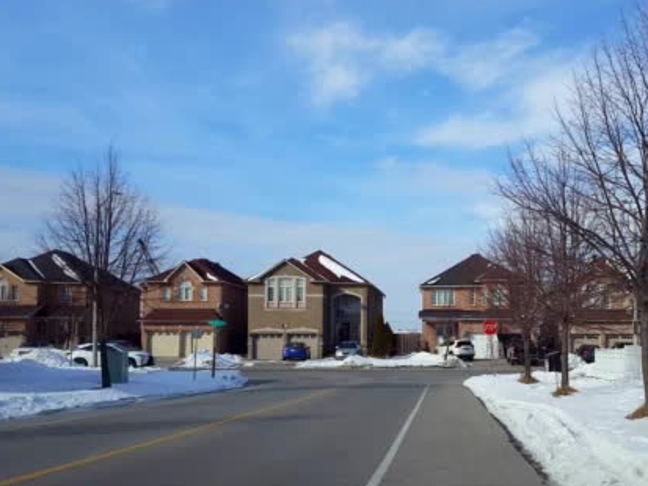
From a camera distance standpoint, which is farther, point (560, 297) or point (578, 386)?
point (578, 386)

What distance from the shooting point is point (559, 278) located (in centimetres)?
2679

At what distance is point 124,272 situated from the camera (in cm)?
3599

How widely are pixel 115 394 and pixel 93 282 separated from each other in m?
4.81

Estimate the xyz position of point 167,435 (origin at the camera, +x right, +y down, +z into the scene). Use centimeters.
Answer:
(-297, 365, 1822)

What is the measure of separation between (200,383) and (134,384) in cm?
421

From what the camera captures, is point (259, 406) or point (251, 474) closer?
point (251, 474)

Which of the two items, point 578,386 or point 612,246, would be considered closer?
point 612,246

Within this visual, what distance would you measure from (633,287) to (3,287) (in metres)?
64.6

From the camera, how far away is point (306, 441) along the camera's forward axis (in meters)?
17.1

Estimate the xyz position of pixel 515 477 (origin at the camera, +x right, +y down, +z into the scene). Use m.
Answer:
(2.52, 3.09, 12.49)

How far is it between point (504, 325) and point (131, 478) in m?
36.5

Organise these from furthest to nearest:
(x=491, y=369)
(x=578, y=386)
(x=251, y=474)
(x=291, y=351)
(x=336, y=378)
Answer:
(x=291, y=351) → (x=491, y=369) → (x=336, y=378) → (x=578, y=386) → (x=251, y=474)

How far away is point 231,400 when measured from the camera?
101ft

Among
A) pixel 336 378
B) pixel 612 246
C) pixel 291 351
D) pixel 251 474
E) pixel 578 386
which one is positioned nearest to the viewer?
pixel 251 474

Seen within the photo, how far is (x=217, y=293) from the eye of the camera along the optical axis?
80.0 metres

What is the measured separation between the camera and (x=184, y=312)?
78266 mm

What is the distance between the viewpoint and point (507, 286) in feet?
116

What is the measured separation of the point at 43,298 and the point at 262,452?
63.2 meters

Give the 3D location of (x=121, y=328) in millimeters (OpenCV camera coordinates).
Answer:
(-16867, 7140, 80344)

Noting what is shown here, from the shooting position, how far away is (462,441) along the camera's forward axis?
1742cm

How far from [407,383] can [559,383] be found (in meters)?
10.7

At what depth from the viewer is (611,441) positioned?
44.9 feet
